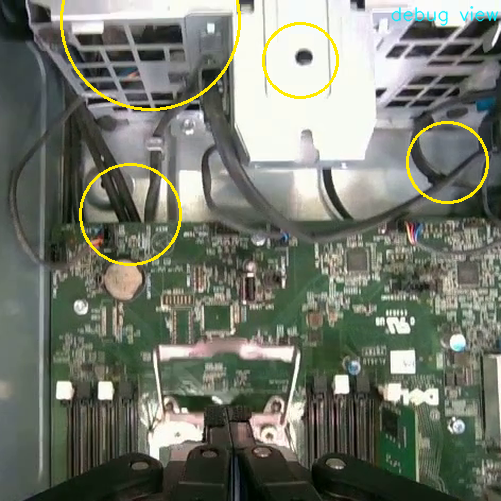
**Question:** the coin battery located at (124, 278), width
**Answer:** Something like 0.021 m.

